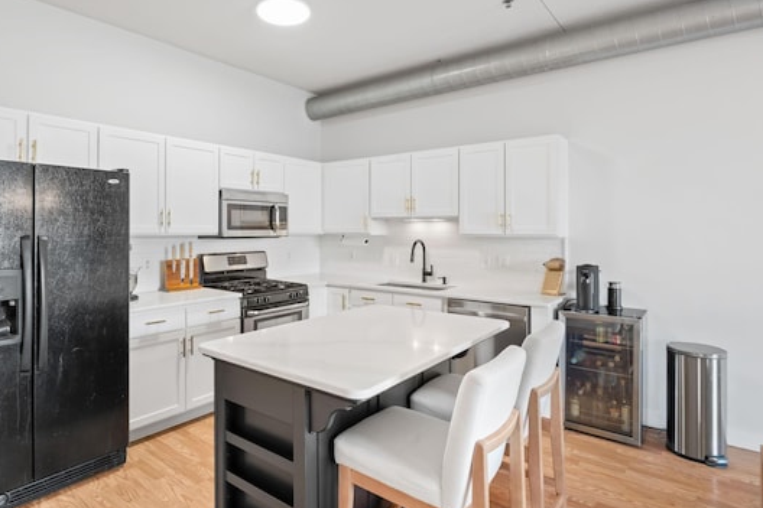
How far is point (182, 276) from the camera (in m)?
3.961
